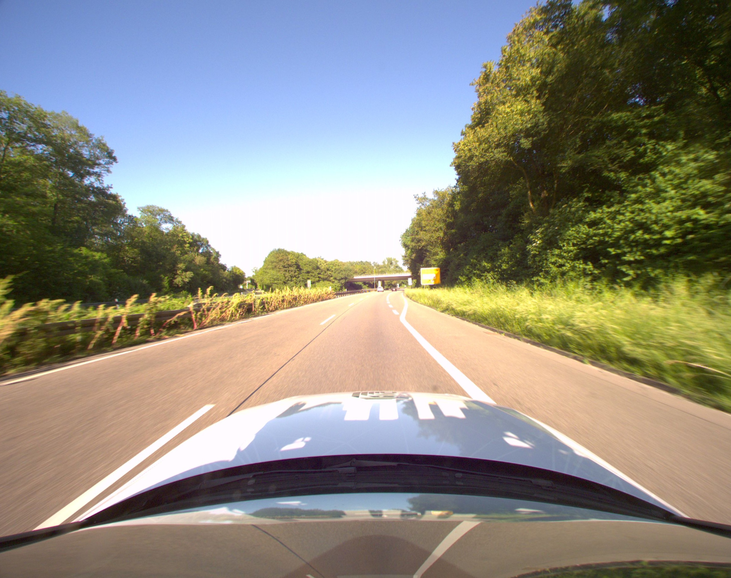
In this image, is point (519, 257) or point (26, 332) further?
point (519, 257)

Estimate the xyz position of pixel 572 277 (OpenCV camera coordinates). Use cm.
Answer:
(840, -39, 1140)

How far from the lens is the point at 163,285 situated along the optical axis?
165 feet

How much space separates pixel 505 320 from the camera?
30.6 feet

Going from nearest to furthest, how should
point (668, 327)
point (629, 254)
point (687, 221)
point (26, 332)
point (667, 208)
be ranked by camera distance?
point (668, 327)
point (26, 332)
point (687, 221)
point (667, 208)
point (629, 254)

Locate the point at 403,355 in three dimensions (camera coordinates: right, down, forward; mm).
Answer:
(718, 1445, 5893)

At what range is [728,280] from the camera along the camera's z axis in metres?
6.57

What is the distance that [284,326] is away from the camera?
9893mm

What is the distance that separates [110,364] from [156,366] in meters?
0.92

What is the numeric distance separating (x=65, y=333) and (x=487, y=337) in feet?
34.1

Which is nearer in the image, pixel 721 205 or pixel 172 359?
pixel 172 359

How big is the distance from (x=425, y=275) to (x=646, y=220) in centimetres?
2830

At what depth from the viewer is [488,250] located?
22.4 metres

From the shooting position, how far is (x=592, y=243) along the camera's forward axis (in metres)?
10.7

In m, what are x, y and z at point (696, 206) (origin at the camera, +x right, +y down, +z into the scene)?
(8.49, -2.08, 7.14)

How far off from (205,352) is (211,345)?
80 centimetres

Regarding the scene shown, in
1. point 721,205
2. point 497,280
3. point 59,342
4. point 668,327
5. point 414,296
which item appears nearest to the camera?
point 668,327

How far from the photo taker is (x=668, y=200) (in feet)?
26.6

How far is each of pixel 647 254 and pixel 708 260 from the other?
168 centimetres

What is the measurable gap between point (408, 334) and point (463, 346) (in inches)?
78.3

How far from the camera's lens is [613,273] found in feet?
32.7

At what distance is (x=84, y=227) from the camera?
41.0m

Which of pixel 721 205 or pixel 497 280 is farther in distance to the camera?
pixel 497 280
